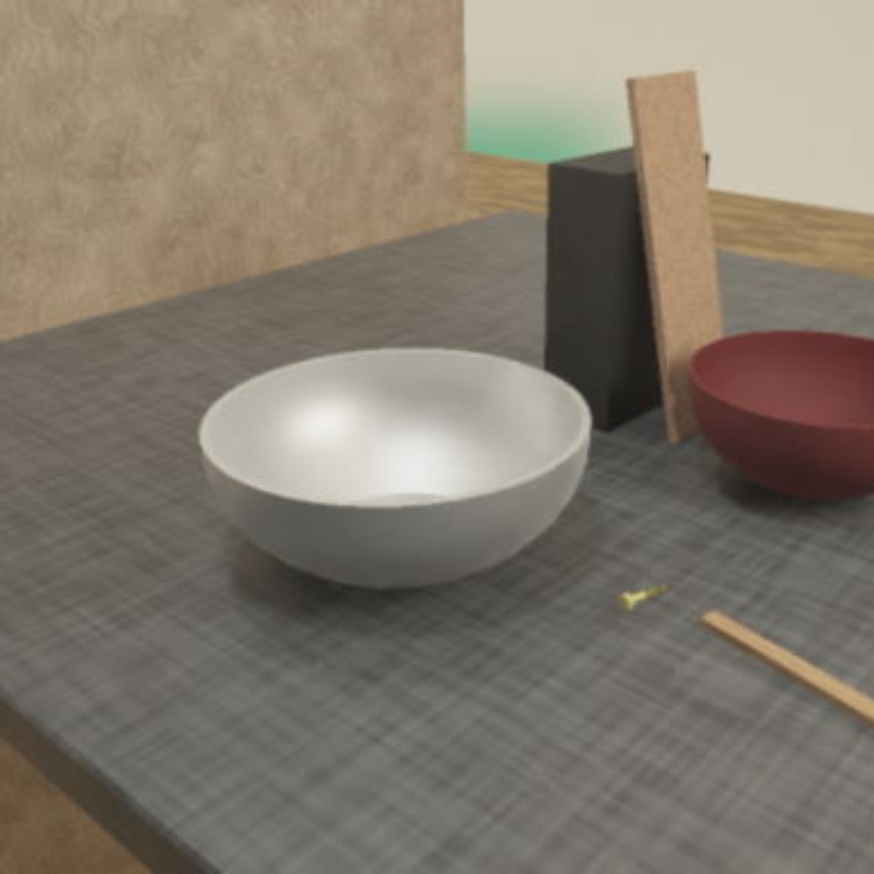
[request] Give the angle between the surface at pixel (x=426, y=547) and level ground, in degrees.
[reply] 74°.
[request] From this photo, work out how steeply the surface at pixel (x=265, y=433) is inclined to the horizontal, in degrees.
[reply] 68°.
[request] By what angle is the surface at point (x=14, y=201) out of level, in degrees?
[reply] 90°.
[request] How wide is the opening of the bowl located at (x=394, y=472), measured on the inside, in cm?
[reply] 17.1 cm.
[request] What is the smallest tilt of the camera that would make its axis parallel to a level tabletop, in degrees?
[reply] 25°.
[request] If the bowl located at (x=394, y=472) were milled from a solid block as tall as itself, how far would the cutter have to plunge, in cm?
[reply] 6.5 cm.
